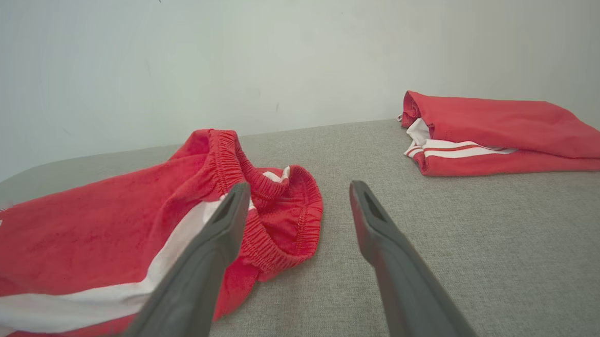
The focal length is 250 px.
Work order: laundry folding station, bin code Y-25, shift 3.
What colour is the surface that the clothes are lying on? The surface is grey.
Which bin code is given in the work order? The bin code is Y-25.
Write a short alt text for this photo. Robot gripper facing two red garments
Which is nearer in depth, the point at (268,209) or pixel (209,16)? The point at (268,209)
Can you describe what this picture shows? Two red and white pieces of clothing lie on a grey fabric-like surface in front of a pale wall, with two dark gripper fingers reaching in from the bottom.
